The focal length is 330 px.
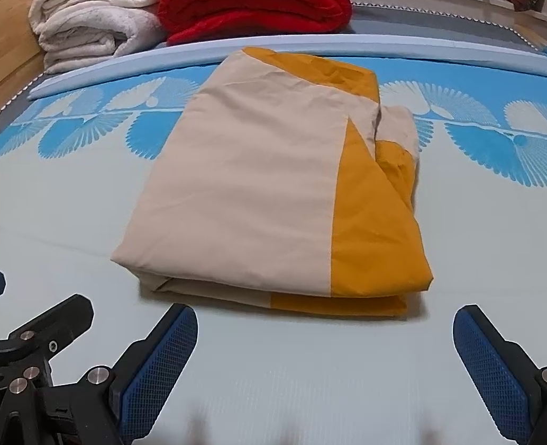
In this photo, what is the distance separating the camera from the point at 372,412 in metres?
0.218

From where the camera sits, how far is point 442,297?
27.6 centimetres

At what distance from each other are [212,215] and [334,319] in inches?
5.82

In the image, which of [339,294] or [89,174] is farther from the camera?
[89,174]

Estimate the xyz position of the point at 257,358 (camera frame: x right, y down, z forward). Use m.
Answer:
(-0.016, 0.115, 0.260)

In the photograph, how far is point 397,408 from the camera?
0.712 feet

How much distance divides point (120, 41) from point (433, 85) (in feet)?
3.036

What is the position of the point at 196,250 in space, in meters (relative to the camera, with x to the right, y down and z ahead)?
(-0.071, 0.026, 0.294)

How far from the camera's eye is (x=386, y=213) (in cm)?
29.6

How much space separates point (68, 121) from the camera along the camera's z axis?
654 millimetres

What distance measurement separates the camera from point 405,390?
0.740 feet

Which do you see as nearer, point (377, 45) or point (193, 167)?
point (193, 167)

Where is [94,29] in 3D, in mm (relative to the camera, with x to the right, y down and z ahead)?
(-624, -616, 825)

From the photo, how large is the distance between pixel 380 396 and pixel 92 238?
37.6cm

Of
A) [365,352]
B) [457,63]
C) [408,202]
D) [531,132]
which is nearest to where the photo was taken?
[365,352]

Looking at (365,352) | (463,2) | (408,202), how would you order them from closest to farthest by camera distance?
1. (365,352)
2. (408,202)
3. (463,2)

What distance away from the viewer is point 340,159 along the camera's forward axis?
346 millimetres

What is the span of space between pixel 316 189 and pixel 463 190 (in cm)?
21.1

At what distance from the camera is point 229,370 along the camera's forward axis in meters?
0.255

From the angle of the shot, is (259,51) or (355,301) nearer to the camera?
(355,301)

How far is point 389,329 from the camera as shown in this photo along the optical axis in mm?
264

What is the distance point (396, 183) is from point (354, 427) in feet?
0.853

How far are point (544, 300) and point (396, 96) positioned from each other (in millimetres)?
449
